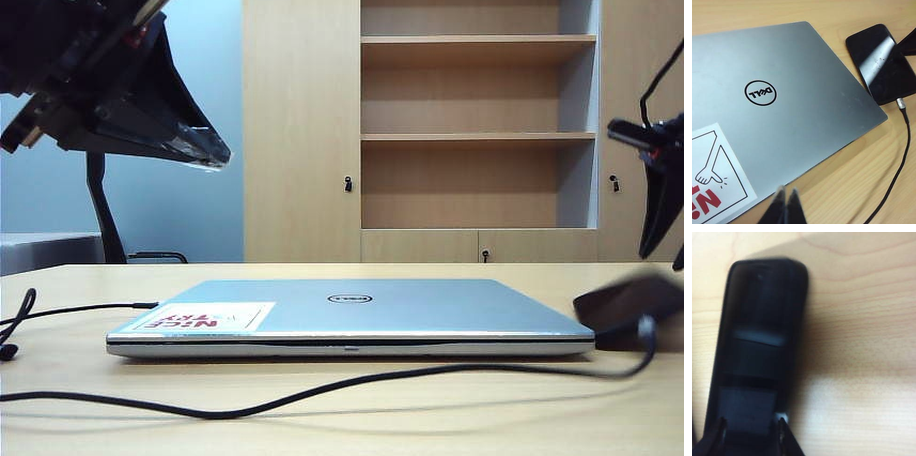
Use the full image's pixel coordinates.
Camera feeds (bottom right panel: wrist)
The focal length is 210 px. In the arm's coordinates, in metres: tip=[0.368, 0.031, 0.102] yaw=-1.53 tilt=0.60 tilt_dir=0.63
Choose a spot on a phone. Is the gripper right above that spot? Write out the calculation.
Phone: at (761, 325)
Spot straight below the gripper: (780, 401)
Offset right in the image ≈ -0.014 m
Offset up in the image ≈ 0.046 m
Image right, in the arm's axes = (cos(yaw), sin(yaw)) = (cos(-1.53), sin(-1.53)) = (0.041, -0.999)
Image up, in the arm's axes = (-sin(yaw), cos(yaw)) = (0.999, 0.041)
Move = offset right × image right + offset up × image up = -0.014 × (0.041, -0.999) + 0.046 × (0.999, 0.041) = (0.045, 0.016) m
Target = tip + move = (0.368, 0.031) + (0.045, 0.016) = (0.413, 0.047) m
Length of the move = √(0.045² + 0.016²) = 0.048 m
Lined up (within 0.02 m)? 0.048 ≥ 0.02, so no
